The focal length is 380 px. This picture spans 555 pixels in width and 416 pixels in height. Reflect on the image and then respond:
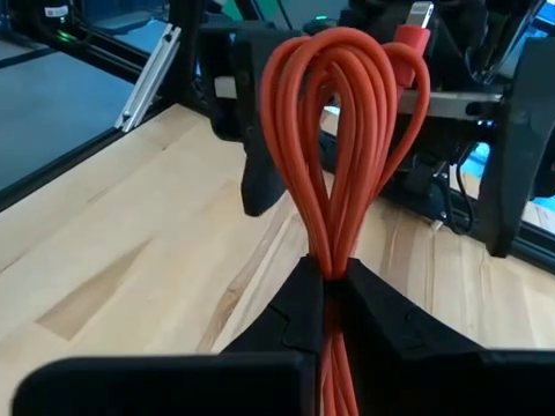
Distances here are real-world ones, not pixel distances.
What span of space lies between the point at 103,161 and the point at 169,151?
76 millimetres

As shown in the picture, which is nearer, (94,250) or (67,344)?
(67,344)

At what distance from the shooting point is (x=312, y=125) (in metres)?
0.090

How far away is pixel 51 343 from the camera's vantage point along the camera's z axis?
27.7 cm

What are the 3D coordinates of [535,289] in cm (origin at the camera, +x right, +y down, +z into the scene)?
(33.3, 10.5, 46.1)

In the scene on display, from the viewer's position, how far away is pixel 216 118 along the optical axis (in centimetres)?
19.2

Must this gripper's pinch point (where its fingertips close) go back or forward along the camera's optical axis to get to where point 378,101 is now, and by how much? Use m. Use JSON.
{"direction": "back", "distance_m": 0.023}

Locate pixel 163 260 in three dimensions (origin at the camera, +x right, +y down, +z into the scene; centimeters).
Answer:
(-10.5, 4.9, 35.4)

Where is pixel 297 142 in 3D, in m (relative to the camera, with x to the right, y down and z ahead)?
(0.005, -0.015, 0.088)

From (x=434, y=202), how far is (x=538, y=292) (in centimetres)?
17.2

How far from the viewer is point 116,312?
1.003 feet

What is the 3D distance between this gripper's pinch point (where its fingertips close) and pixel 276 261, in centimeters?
28.2

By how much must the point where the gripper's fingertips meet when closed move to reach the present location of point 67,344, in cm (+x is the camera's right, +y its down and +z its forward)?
(-16.9, 8.1, 17.0)

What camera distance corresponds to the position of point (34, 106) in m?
1.735

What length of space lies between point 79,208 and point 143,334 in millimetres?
151

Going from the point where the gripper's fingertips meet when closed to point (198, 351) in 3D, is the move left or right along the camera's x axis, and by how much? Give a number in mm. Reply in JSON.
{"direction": "left", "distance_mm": 79}

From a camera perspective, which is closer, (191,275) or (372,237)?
(191,275)

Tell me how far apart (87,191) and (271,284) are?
0.690 feet

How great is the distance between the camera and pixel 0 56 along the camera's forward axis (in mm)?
1976

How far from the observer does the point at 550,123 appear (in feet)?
0.356

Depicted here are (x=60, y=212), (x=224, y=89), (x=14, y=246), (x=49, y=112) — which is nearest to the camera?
(x=224, y=89)

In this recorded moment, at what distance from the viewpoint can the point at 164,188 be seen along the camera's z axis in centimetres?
42.2

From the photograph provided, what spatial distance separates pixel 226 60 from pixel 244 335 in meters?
0.146

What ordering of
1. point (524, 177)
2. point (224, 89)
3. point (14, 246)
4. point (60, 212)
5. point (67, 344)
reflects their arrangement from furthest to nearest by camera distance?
point (60, 212) → point (14, 246) → point (67, 344) → point (224, 89) → point (524, 177)

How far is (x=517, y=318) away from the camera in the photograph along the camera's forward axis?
417 millimetres

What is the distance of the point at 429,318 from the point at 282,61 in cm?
6.3

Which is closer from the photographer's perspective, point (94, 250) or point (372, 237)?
point (94, 250)
